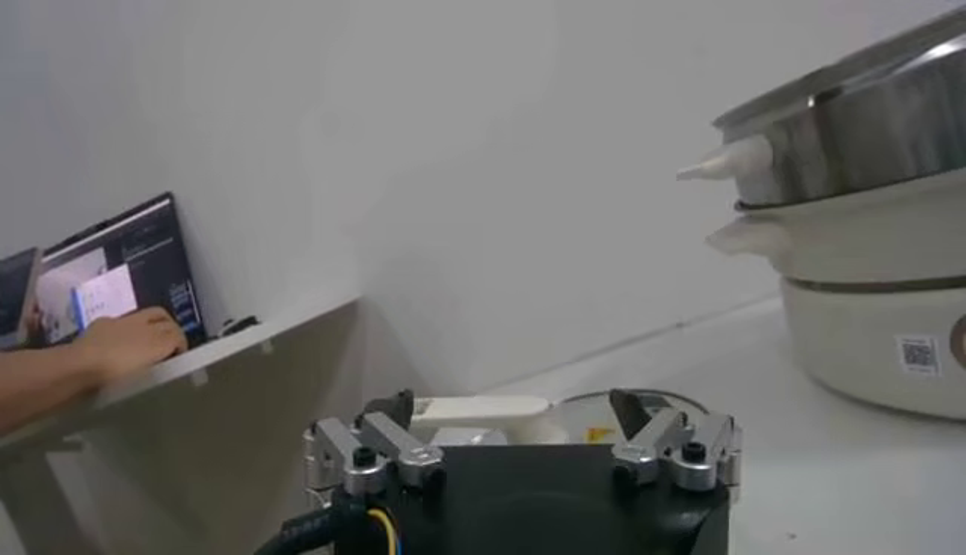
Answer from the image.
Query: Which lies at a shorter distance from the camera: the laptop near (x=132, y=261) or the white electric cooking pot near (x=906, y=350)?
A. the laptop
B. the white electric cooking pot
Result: B
